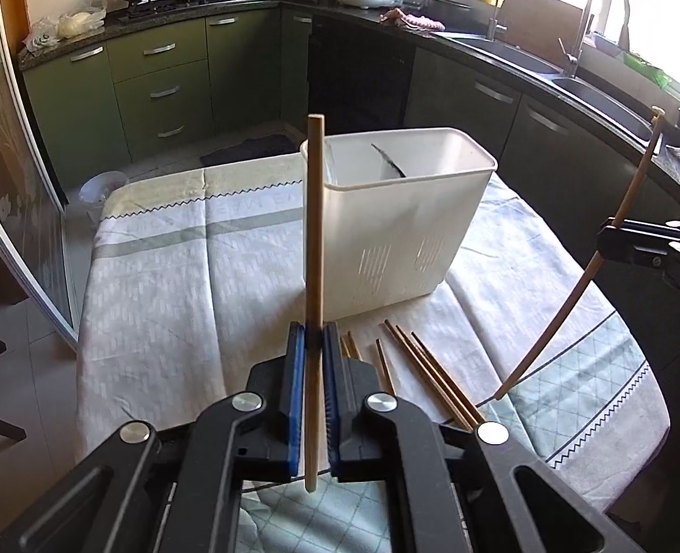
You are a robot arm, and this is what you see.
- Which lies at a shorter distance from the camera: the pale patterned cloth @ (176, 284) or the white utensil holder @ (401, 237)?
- the white utensil holder
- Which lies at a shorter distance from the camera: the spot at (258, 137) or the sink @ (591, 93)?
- the sink @ (591, 93)
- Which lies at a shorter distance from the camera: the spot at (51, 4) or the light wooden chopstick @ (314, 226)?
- the light wooden chopstick @ (314, 226)
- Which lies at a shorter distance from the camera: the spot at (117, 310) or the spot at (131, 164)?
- the spot at (117, 310)
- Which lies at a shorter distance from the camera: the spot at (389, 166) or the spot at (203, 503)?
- the spot at (203, 503)
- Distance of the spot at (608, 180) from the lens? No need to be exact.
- approx. 26 inches
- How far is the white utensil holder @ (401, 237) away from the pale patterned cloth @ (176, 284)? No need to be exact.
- approx. 9 inches
